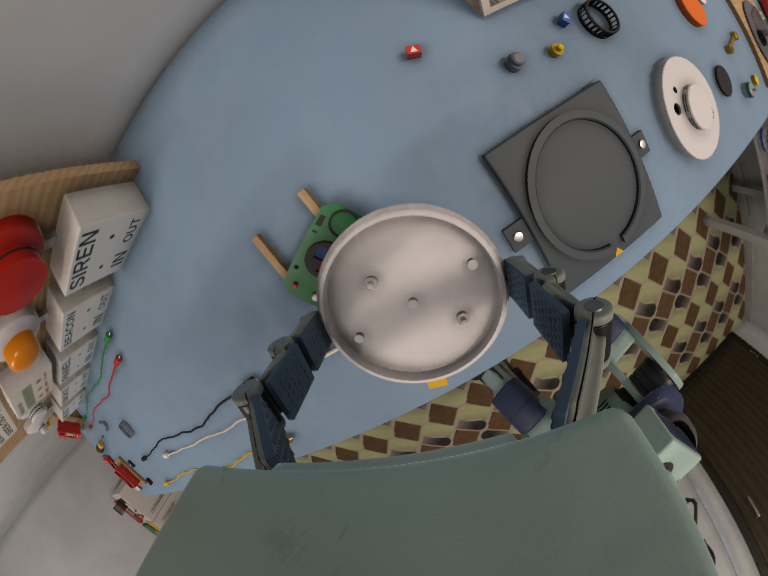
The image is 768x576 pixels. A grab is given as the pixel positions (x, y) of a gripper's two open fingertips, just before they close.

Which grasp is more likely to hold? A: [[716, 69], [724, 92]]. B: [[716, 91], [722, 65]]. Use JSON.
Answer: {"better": "B", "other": "too_narrow"}

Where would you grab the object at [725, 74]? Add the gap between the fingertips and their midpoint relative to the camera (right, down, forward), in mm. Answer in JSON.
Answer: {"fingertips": [[712, 57], [728, 104]], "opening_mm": 67, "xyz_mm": [442, -272, 118]}

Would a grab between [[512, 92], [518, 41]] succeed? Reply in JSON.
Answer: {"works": true}

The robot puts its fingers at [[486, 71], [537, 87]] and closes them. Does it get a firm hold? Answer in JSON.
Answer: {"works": false, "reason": "slips"}

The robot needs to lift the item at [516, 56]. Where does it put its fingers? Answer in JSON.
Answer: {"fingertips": [[495, 50], [529, 79]]}

